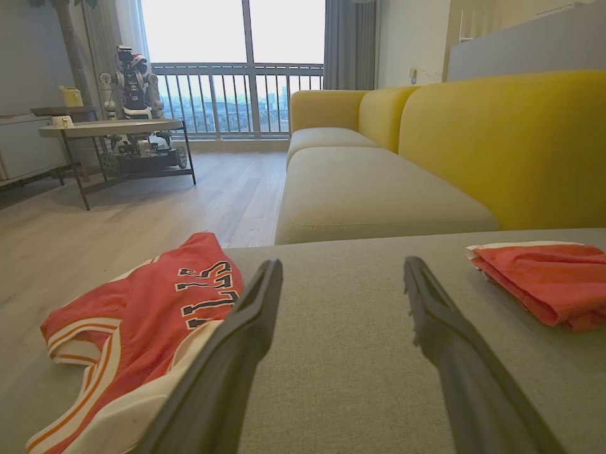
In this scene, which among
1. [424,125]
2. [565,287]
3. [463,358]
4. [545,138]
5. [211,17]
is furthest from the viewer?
[211,17]

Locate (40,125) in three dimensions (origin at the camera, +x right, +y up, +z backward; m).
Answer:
(-1.822, 0.706, -2.327)

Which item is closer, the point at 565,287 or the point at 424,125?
the point at 565,287

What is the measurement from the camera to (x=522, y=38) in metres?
1.108

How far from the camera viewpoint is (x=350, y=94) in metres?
2.808

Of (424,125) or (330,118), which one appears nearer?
(424,125)

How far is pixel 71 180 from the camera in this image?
2698 mm

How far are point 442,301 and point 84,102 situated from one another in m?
3.688

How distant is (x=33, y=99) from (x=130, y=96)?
795mm

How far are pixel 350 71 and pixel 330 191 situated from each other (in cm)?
320.1

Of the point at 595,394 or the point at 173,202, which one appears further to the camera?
the point at 173,202

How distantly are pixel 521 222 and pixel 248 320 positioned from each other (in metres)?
0.844

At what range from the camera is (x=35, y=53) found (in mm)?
2743

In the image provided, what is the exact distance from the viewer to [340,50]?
3.489 meters

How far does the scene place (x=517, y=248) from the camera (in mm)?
343

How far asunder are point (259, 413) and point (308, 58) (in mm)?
4131

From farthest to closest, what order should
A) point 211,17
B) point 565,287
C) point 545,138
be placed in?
point 211,17 > point 545,138 > point 565,287

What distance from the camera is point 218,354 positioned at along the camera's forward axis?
0.229ft

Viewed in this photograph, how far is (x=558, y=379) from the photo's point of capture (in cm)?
23.5

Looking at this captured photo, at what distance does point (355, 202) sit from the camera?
2.539 feet

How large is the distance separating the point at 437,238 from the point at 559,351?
0.274 meters

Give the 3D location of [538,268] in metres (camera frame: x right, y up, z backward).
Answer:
(0.257, -0.045, -0.303)

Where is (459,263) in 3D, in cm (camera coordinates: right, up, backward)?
(22.4, -5.2, -41.8)
